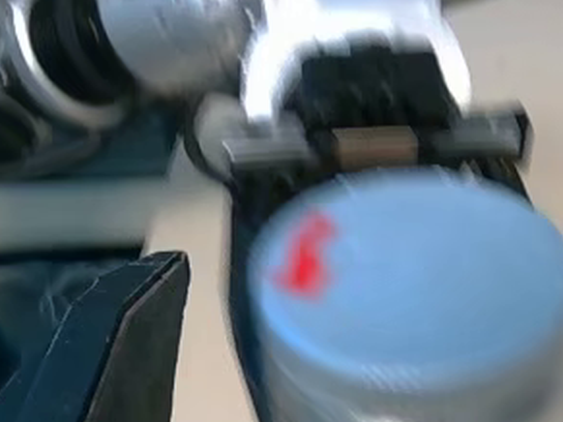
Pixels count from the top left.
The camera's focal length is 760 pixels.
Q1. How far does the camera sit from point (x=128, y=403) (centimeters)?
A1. 9.8

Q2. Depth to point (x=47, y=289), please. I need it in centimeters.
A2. 129.8

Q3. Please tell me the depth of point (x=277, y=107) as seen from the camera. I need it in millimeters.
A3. 215

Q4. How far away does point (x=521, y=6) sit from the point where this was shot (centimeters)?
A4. 64.6

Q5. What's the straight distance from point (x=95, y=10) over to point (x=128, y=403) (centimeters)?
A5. 24.9

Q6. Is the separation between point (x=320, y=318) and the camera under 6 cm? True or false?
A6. False.

